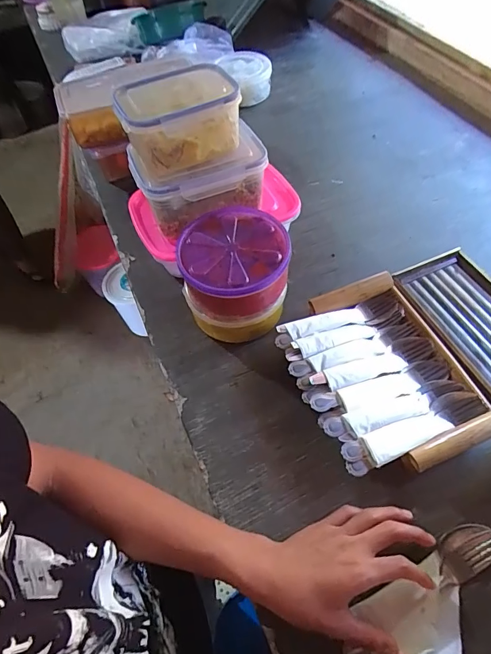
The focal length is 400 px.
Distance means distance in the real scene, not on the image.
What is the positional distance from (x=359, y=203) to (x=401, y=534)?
52.7 cm

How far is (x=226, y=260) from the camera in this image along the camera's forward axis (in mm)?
485

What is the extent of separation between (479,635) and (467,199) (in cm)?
63.4

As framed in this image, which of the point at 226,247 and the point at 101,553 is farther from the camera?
the point at 226,247

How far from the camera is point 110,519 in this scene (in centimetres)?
37.1

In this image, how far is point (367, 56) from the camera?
38.70 inches

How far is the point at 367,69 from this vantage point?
0.956 metres

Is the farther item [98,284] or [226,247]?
[98,284]

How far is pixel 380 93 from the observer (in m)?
0.893

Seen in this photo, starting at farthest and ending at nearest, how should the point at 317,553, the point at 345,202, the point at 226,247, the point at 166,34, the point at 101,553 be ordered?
the point at 166,34 > the point at 345,202 > the point at 226,247 > the point at 317,553 > the point at 101,553

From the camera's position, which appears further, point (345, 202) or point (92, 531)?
point (345, 202)

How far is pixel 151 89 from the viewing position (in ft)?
1.633

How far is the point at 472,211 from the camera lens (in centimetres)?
68.4

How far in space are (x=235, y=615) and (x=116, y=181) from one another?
3.487 ft

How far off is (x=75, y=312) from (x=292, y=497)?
5.524ft

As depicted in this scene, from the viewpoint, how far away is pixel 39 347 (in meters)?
1.760

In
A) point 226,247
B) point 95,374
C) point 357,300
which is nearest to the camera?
point 226,247

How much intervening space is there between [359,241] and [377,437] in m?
0.337

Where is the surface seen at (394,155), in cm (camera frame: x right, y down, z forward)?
(28.8, -33.2, 77.1)

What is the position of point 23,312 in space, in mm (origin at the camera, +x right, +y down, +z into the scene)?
(-1036, -69, 1862)

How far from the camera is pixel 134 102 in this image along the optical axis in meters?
0.510

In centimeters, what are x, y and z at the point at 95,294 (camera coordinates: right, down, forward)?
(-68.5, -14.8, 182.0)

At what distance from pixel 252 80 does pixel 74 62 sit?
1.751 ft
